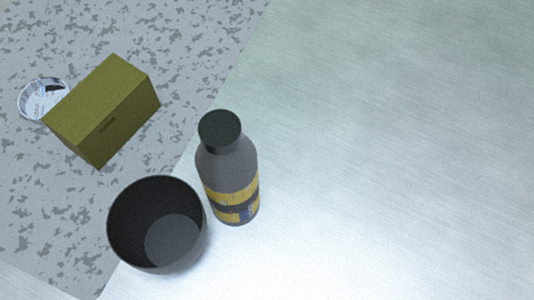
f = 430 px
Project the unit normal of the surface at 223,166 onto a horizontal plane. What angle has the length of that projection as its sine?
Roughly 70 deg.
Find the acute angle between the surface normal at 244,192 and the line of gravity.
Roughly 90 deg.
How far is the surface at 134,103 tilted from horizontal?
Roughly 90 deg.
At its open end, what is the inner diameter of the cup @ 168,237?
Roughly 7.7 centimetres.
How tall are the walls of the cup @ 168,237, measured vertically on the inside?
Roughly 7.0 centimetres.
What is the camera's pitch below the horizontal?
Roughly 64 deg.
